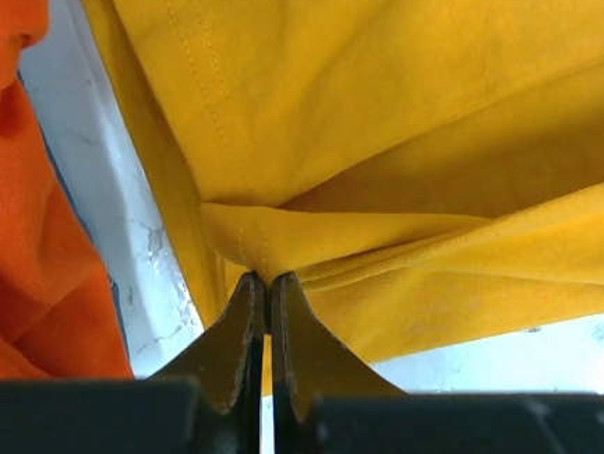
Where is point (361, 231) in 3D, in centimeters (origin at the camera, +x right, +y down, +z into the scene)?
(1.9, 0.1, 17.6)

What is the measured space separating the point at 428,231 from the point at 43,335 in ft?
0.384

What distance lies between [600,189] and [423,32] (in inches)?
2.94

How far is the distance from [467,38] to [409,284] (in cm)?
8.3

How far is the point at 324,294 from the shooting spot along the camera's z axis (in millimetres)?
186

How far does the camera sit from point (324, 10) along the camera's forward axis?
0.162 m

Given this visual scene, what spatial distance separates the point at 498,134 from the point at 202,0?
0.352ft

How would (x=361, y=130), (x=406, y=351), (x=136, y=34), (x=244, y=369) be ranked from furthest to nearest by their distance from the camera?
(x=406, y=351)
(x=361, y=130)
(x=136, y=34)
(x=244, y=369)

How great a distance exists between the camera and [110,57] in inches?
6.19

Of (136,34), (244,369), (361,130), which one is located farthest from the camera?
(361,130)

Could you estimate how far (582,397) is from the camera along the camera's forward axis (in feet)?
0.115

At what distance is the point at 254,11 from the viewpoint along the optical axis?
0.522ft

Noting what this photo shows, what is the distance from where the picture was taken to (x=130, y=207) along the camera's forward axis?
0.575 feet

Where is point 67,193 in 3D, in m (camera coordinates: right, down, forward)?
(-0.075, -0.011, 0.170)

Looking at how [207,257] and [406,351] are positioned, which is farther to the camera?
[406,351]

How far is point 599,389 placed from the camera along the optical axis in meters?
0.230

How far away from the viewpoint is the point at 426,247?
17.4cm

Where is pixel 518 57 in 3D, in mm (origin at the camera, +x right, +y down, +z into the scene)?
(70, -55, 178)

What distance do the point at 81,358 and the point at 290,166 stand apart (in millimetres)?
85

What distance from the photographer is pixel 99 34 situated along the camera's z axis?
155mm

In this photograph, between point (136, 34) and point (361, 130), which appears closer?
point (136, 34)

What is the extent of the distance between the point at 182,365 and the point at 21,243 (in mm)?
58
